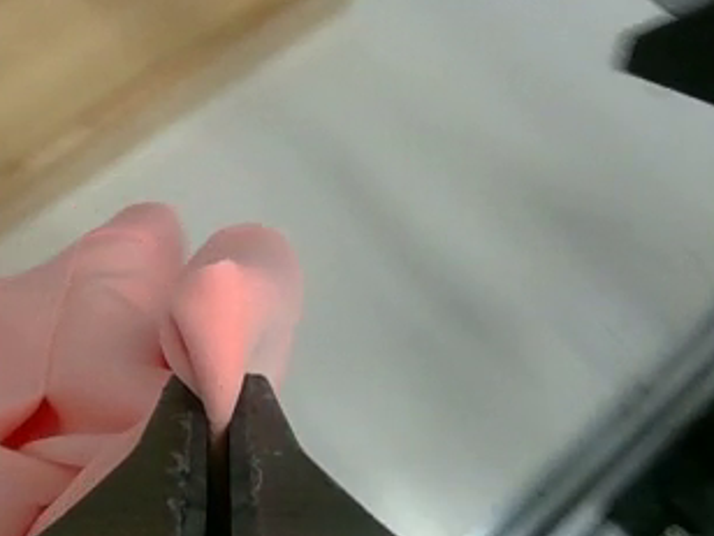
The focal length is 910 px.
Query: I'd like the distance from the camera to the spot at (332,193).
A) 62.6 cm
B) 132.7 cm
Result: A) 62.6 cm
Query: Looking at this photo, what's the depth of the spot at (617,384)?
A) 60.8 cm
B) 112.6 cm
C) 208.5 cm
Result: A) 60.8 cm
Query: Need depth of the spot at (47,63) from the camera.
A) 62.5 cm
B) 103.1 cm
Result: A) 62.5 cm
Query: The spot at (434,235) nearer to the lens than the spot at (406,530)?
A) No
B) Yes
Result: A) No
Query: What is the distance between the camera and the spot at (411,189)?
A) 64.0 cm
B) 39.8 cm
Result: A) 64.0 cm
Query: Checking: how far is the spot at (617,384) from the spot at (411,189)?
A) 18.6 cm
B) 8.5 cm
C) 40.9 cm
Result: A) 18.6 cm
